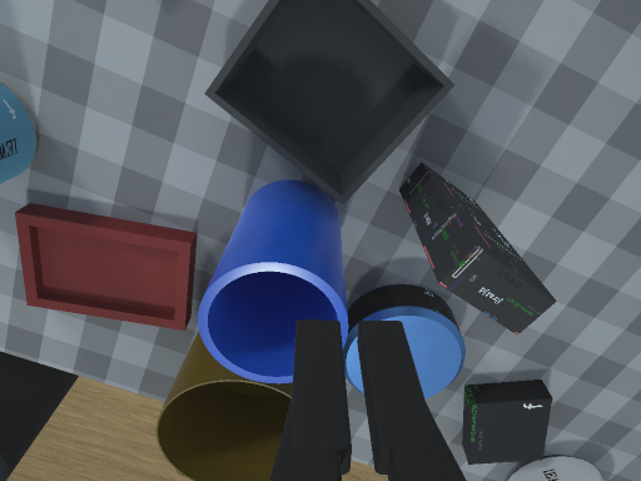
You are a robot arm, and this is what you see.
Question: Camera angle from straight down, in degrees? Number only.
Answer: 27

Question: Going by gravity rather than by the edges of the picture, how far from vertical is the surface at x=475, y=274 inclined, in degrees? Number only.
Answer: 90

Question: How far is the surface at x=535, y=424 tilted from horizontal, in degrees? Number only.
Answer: 0

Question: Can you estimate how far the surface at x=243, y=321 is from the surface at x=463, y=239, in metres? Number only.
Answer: 0.12

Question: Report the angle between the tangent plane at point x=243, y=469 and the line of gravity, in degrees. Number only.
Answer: 1

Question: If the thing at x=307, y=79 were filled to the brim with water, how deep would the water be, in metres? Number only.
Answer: 0.04

